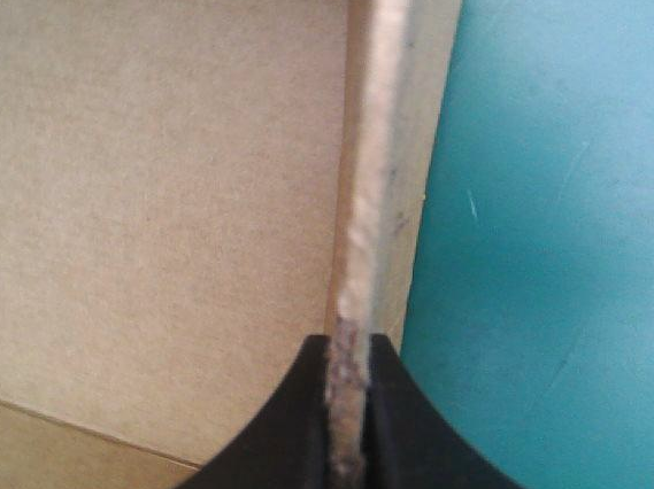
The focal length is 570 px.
[request] Which is at a greater distance from the camera, point x=313, y=443 or point x=467, y=79? Tell me briefly.
[reply] My answer is point x=467, y=79.
[request] How far is it from point x=467, y=79 over to point x=556, y=181? Tell me briefly.
[reply] The distance is about 4.0 cm.
[request] how far between point x=552, y=466 and point x=637, y=483
Tell me briefly.
[reply] They're about 2.5 cm apart.
